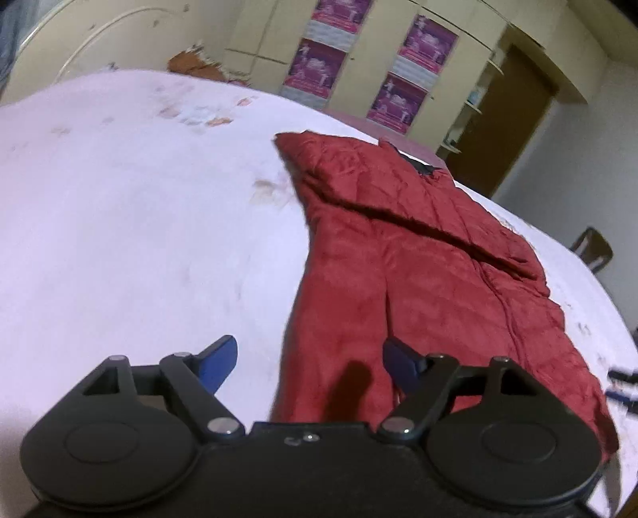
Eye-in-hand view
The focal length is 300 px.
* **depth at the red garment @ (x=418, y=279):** 26 cm
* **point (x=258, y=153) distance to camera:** 31 cm
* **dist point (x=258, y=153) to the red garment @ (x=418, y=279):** 21 cm
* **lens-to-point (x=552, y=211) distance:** 223 cm
